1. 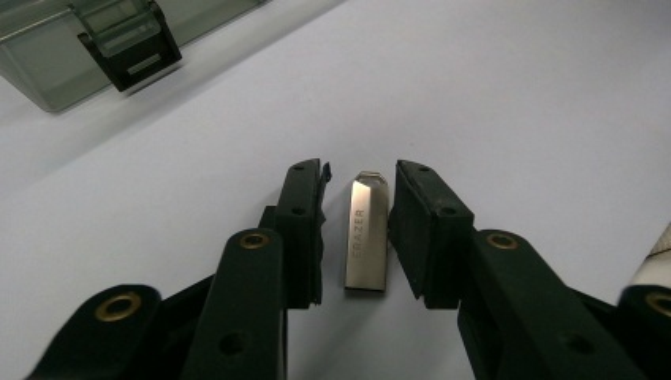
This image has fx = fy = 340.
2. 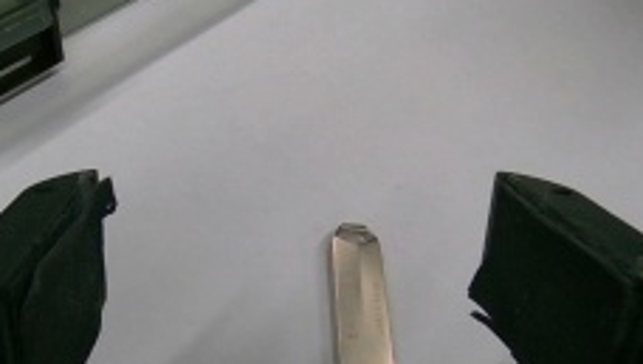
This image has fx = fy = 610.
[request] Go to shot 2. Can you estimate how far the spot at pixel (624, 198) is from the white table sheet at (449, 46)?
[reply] 2.8 in
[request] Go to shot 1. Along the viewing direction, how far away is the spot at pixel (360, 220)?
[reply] 4.2 in
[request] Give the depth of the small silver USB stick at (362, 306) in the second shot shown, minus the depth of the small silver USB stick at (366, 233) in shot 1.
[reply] 1.4 in
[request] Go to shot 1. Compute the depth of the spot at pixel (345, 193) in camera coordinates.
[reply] 4.6 in
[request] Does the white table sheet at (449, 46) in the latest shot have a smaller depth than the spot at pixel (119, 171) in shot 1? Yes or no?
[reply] no
